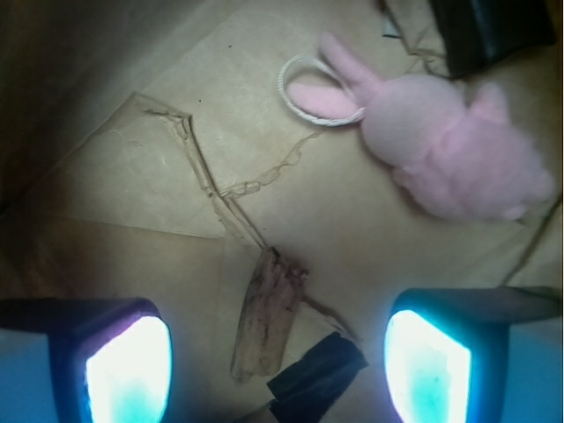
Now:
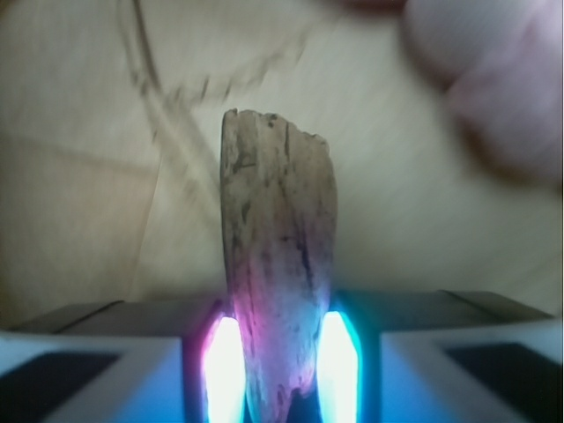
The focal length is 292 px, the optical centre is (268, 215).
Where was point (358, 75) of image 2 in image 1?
[336, 167]
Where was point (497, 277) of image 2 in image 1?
[436, 274]
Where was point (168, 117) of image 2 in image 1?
[226, 207]
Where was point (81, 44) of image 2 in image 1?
[163, 168]
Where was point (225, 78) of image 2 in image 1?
[256, 180]
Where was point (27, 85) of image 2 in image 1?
[132, 196]
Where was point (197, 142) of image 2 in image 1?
[245, 220]
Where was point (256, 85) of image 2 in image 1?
[275, 182]
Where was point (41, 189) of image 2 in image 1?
[155, 256]
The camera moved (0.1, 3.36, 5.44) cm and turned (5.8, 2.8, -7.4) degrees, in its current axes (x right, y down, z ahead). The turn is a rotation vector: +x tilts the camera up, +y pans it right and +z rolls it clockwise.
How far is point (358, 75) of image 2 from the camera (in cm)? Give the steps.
In image 1: (336, 167)
Lens distortion: small
Corrected for the turn = (336, 167) rotated by (-5.8, -2.8, 7.4) degrees = (324, 205)
Parallax in y = 205 - 75 = 130 px
Pixels from centre = 205 - 215 = -10 px
Depth = (focal length · move down - pixels from centre · move ahead) / parallax = (292 · 3.36 - (-10) · 5.44) / 130 = (981.12 - (-54.4)) / 130 = 1035.52 / 130 = 8.0 cm
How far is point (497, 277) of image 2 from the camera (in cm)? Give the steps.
In image 1: (436, 274)
Lens distortion: too large to triangulate
Estimated depth ≈ 8.1 cm
